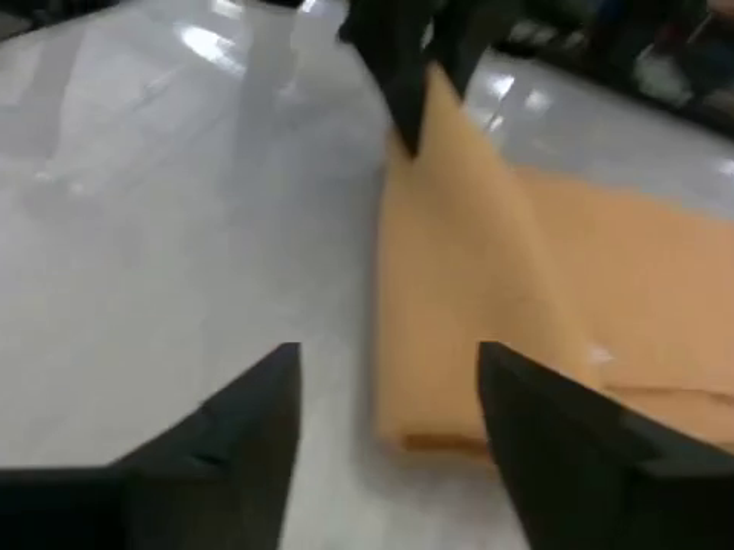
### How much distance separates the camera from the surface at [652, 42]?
Around 49.8cm

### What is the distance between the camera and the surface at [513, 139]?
Around 37.5cm

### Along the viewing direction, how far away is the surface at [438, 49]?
Around 25.7cm

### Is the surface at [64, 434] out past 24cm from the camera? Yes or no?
No

